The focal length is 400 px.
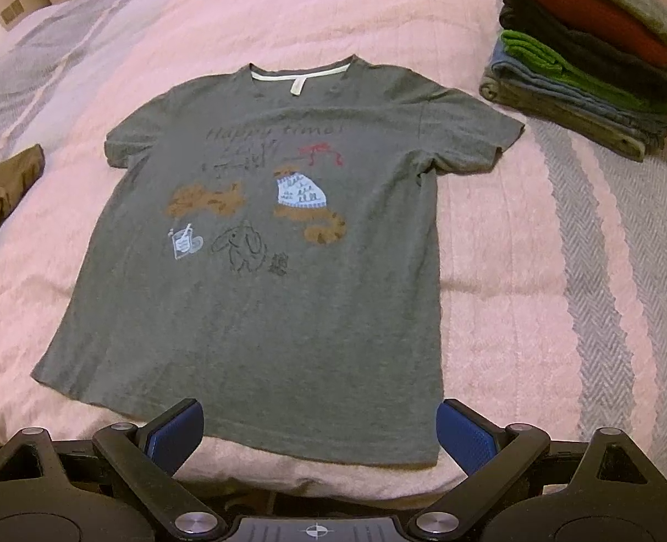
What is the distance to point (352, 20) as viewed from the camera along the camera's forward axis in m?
0.740

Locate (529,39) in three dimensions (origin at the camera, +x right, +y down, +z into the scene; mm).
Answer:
(282, -334, 468)

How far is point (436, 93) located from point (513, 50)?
145 mm

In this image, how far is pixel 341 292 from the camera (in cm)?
42.7

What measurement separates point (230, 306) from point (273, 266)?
0.065m

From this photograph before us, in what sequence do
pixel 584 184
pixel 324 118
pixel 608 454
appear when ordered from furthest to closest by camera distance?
pixel 324 118
pixel 584 184
pixel 608 454

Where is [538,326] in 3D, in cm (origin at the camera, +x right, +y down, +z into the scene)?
(21.4, 5.4, 38.6)

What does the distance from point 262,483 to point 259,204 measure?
32.7cm

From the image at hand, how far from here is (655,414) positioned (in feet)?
0.997

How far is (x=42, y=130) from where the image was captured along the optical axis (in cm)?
74.0

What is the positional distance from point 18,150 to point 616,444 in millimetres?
1079

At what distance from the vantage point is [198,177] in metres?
0.557

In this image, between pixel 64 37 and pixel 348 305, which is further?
pixel 64 37

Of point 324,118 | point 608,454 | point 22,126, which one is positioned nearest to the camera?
point 608,454

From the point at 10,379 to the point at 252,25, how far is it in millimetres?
849

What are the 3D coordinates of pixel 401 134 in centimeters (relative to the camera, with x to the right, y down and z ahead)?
(9.5, -19.1, 54.5)

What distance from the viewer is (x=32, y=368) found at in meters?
0.429

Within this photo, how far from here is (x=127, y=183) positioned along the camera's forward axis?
1.832ft

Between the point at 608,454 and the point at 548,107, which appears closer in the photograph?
the point at 608,454

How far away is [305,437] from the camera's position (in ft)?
1.180

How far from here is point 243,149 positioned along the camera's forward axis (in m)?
0.574

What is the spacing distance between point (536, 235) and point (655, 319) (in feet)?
0.589

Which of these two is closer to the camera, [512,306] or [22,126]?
[512,306]
